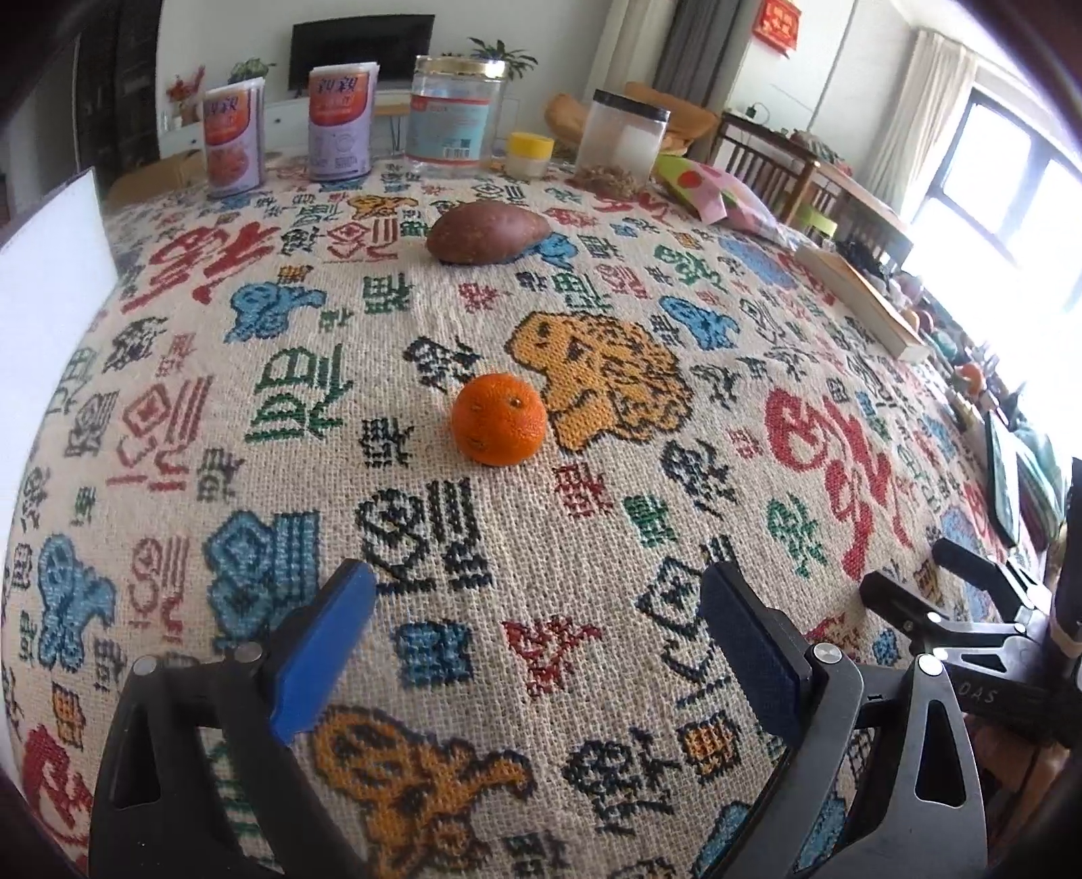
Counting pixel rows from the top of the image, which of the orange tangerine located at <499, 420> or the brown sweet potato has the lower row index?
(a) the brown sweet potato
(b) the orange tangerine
a
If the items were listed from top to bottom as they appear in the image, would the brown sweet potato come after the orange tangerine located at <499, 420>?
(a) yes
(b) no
b
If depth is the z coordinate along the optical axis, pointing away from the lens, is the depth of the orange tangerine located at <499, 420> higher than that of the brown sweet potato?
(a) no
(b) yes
a
